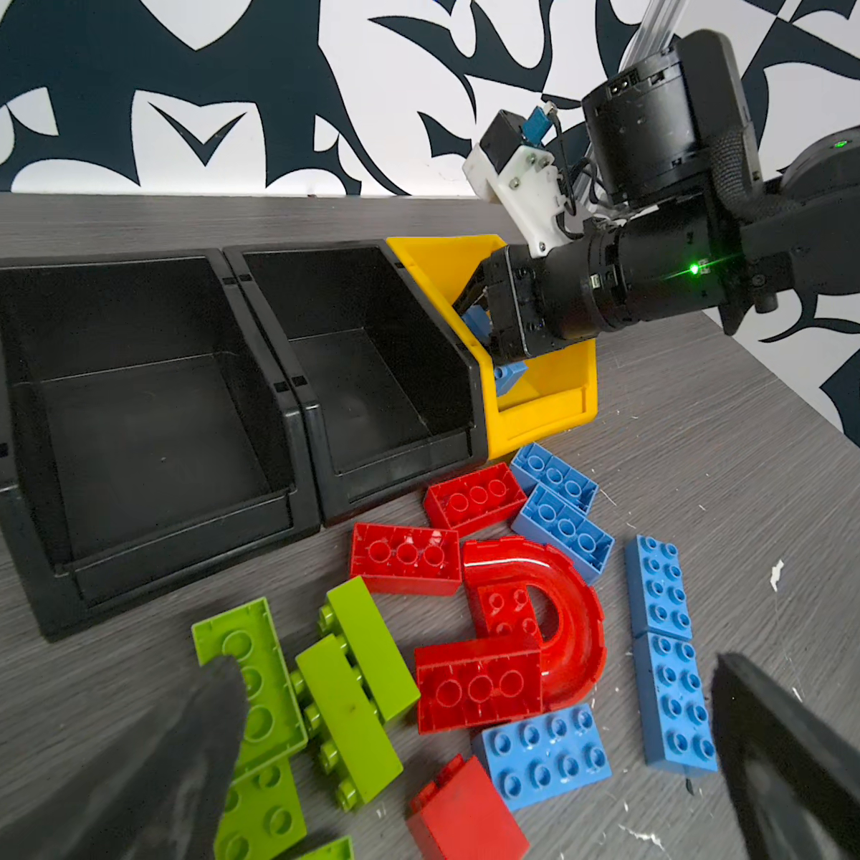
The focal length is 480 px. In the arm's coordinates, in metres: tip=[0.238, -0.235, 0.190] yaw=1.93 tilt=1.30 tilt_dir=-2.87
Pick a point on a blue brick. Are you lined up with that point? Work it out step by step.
Blue brick: at (542, 757)
Going straight down, the gripper lands at: (344, 842)
Gap right in the picture ≈ 0.091 m
Gap up in the picture ≈ 0.031 m
Picture right, in the arm's axes = (cos(yaw), sin(yaw)) = (cos(1.93), sin(1.93)) = (-0.352, 0.936)
Picture up, in the arm's axes = (-sin(yaw), cos(yaw)) = (-0.936, -0.352)
Move = gap right × picture right + gap up × picture up = 0.091 × (-0.352, 0.936) + 0.031 × (-0.936, -0.352) = (-0.061, 0.074) m
Target = tip + move = (0.238, -0.235) + (-0.061, 0.074) = (0.177, -0.161) m
Distance to move = √((-0.061)² + 0.074²) = 0.096 m
Lined up (within 0.02 m)? 0.096 ≥ 0.02, so no
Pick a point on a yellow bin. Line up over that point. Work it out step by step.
Yellow bin: at (552, 401)
Going straight down, the gripper lands at: (344, 842)
Gap right in the picture ≈ 0.110 m
Gap up in the picture ≈ 0.248 m
Picture right, in the arm's axes = (cos(yaw), sin(yaw)) = (cos(1.93), sin(1.93)) = (-0.352, 0.936)
Picture up, in the arm's axes = (-sin(yaw), cos(yaw)) = (-0.936, -0.352)
Move = gap right × picture right + gap up × picture up = 0.110 × (-0.352, 0.936) + 0.248 × (-0.936, -0.352) = (-0.271, 0.016) m
Target = tip + move = (0.238, -0.235) + (-0.271, 0.016) = (-0.033, -0.219) m
Distance to move = √((-0.271)² + 0.016²) = 0.271 m
Lined up before the move (within 0.02 m)? 0.271 ≥ 0.02, so no
